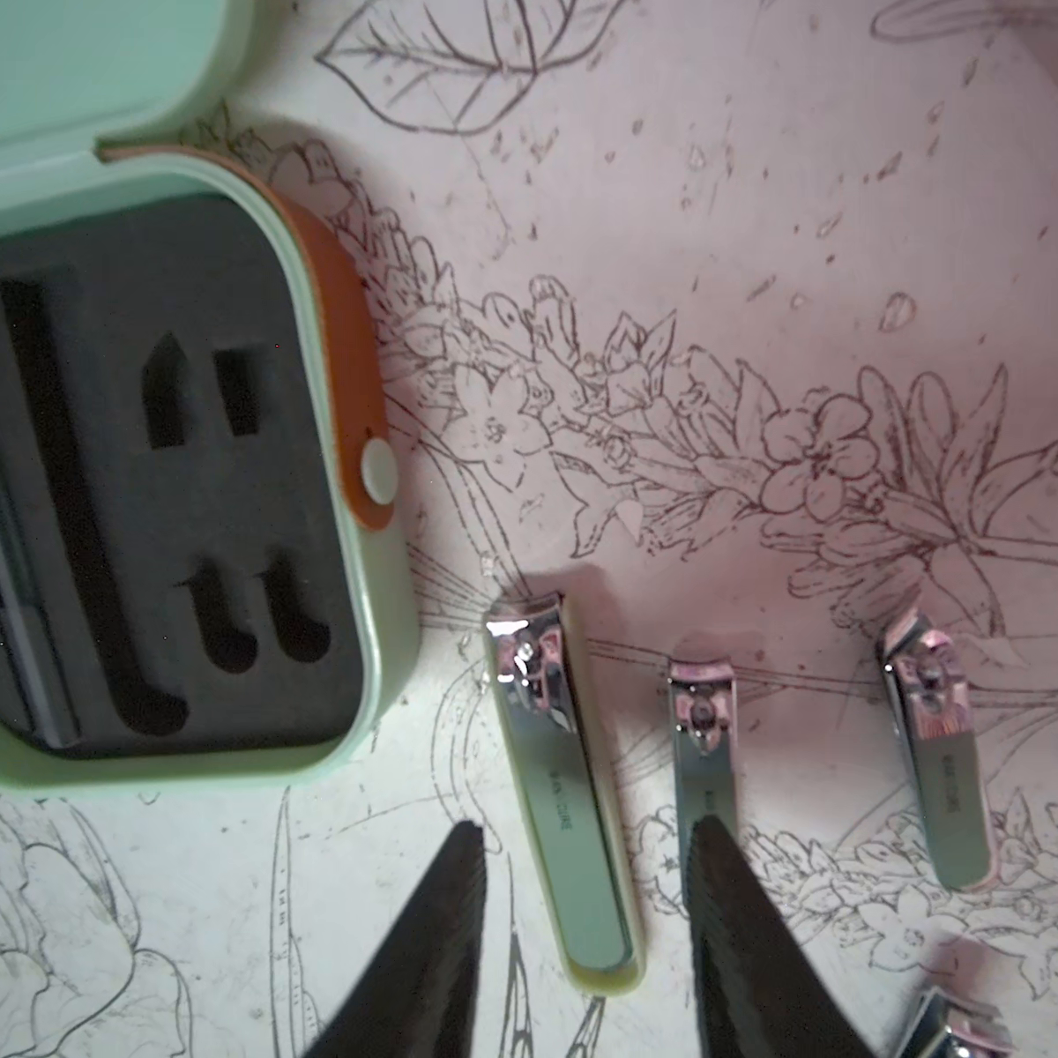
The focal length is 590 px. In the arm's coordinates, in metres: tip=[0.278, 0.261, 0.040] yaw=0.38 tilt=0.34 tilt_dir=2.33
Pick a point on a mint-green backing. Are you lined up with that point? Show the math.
Mint-green backing: at (558, 778)
Going straight down, the gripper lands at: (606, 768)
Offset right in the image ≈ -0.009 m
Offset up in the image ≈ -0.001 m
Image right, in the arm's axes = (cos(yaw), sin(yaw)) = (cos(0.38), sin(0.38)) = (0.929, 0.371)
Image up, in the arm's axes = (-sin(yaw), cos(yaw)) = (-0.371, 0.929)
Move = offset right * image right + offset up * image up = -0.009 * (0.929, 0.371) + (-0.001) * (-0.371, 0.929) = (-0.008, -0.004) m
Goal = tip + move = (0.278, 0.261) + (-0.008, -0.004) = (0.270, 0.257) m
Distance to move = sqrt((-0.008)^2 + (-0.004)^2) = 0.009 m
Lined up (within 0.02 m)? 0.009 < 0.02, so yes
